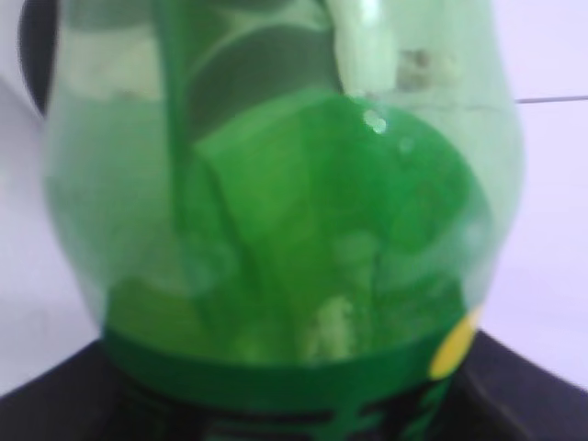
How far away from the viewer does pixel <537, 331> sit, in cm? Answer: around 32.7 cm
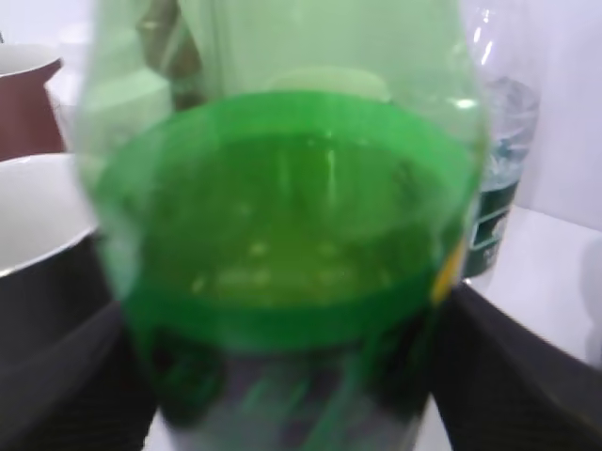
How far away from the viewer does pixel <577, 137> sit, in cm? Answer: around 26.2 cm
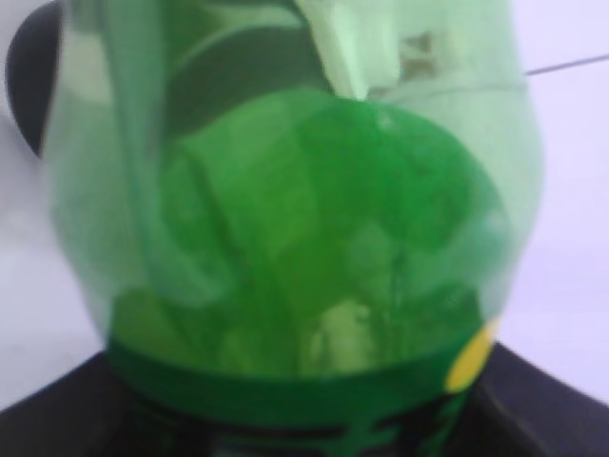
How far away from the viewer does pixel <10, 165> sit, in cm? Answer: around 16.9 cm
